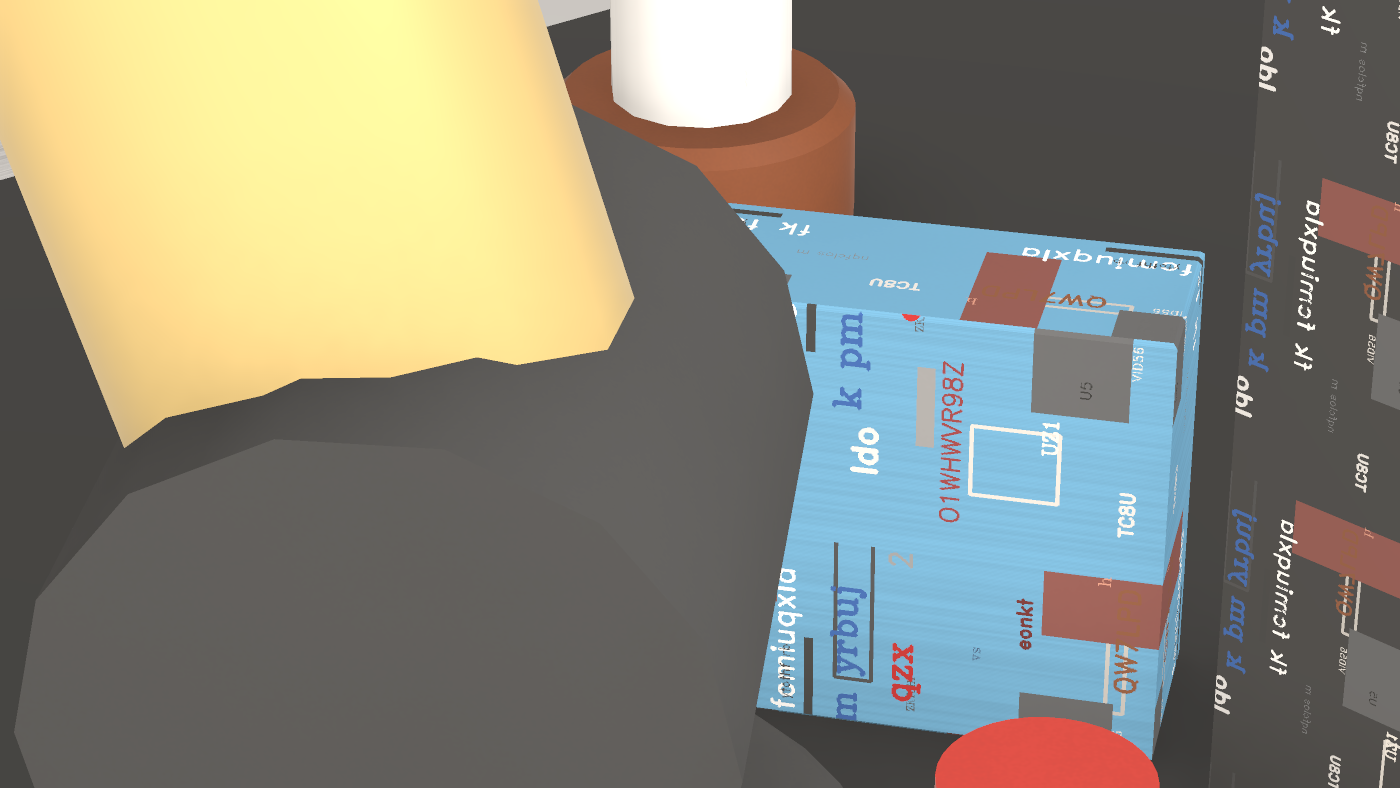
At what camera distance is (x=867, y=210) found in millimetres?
916

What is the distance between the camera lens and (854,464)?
0.690 m

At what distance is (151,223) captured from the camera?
20.59 inches

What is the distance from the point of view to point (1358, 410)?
632 millimetres

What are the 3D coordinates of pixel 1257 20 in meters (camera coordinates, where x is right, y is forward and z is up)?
(0.154, 1.018, 0.103)

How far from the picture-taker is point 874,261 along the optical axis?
69.2cm

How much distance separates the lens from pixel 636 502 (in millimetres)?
529

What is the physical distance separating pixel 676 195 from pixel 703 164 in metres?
0.260

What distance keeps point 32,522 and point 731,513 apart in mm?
275

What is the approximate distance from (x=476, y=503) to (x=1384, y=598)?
198 mm

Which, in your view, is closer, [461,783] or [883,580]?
[461,783]

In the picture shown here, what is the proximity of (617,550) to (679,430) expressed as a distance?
1.63 inches

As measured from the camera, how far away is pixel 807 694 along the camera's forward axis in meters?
0.718

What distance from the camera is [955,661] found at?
27.77 inches

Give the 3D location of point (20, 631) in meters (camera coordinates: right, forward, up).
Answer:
(-0.138, 0.750, -0.048)

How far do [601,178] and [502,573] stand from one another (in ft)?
0.322

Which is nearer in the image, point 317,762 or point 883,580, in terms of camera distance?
point 317,762

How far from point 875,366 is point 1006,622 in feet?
0.191

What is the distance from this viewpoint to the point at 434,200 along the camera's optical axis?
0.526 meters

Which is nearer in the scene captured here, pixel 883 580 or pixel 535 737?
pixel 535 737

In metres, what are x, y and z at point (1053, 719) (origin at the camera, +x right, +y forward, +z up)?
(0.049, 0.507, -0.045)
